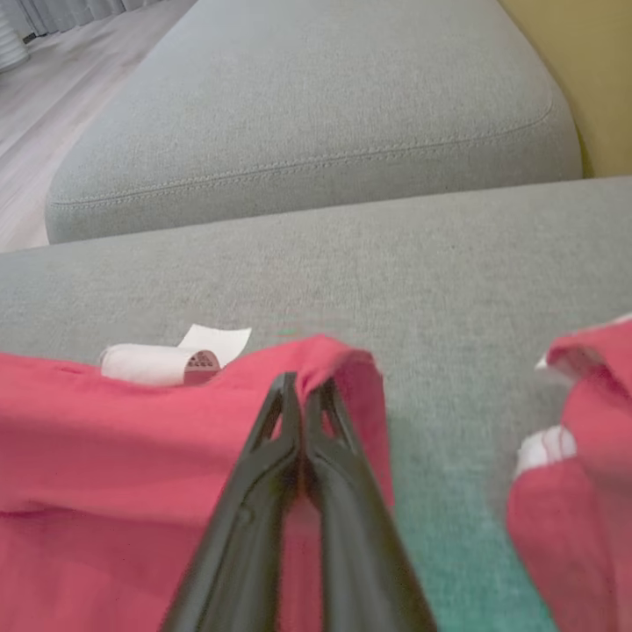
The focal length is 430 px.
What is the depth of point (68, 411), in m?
0.15
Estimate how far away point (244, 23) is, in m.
0.59
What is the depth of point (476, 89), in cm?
37.6
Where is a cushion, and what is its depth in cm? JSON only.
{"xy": [310, 104], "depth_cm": 40.4}
